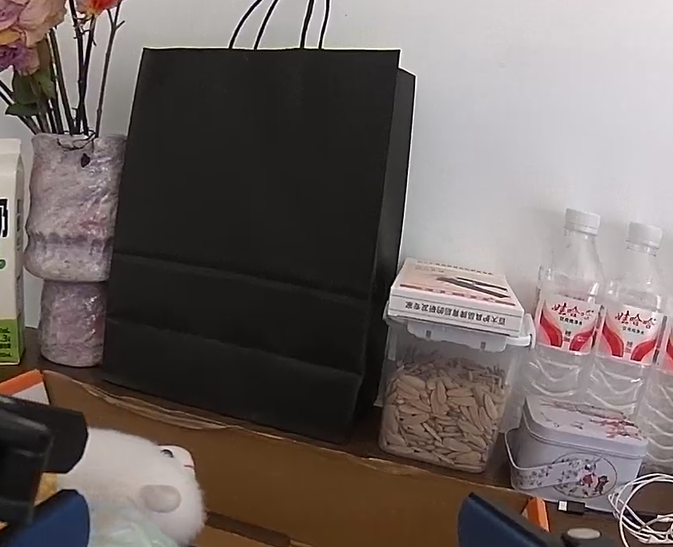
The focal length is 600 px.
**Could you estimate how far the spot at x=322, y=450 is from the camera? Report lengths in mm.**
The depth is 317mm.

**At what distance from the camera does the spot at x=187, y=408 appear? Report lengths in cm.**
51.9cm or so.

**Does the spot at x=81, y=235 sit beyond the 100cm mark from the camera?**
no

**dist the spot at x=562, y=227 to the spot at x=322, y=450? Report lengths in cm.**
Roughly 34.1cm in a straight line.

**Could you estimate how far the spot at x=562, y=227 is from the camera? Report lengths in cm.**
Around 53.4cm.

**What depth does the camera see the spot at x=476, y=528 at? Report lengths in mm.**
The spot at x=476, y=528 sits about 118mm away.

